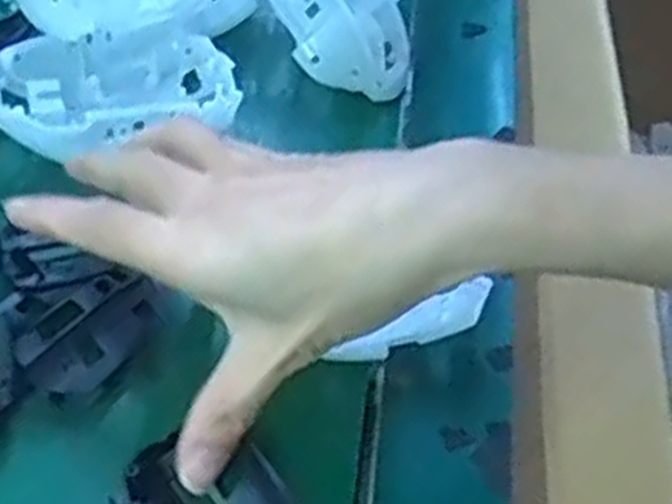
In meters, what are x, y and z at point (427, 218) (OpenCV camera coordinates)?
(0.026, -0.010, 0.290)

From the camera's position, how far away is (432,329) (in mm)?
391

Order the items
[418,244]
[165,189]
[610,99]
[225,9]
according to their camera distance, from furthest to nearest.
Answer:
[225,9], [610,99], [165,189], [418,244]

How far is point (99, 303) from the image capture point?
381mm

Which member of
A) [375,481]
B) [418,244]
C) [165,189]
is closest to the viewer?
[418,244]

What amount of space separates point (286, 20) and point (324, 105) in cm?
4.5

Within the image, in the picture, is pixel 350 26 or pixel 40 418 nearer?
pixel 40 418

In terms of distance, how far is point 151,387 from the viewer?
381 mm

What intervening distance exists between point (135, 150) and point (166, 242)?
5.9 cm

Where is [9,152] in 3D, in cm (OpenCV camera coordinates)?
(-14.3, -4.3, 43.4)

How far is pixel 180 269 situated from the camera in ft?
1.029

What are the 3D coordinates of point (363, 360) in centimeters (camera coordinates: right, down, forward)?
(1.1, 4.2, 39.9)

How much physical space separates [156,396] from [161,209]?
0.083 metres

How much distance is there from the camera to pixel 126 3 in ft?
1.351

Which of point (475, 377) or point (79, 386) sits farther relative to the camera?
point (475, 377)

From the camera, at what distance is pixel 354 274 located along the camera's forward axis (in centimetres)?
29.4

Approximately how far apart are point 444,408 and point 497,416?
0.069 feet

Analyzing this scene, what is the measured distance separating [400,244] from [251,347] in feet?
0.206

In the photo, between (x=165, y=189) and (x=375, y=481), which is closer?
(x=165, y=189)

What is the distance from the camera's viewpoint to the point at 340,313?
30.2 centimetres

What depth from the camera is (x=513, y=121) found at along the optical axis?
48.0 cm

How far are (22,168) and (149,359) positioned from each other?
0.360ft

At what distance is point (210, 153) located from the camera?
0.347 meters
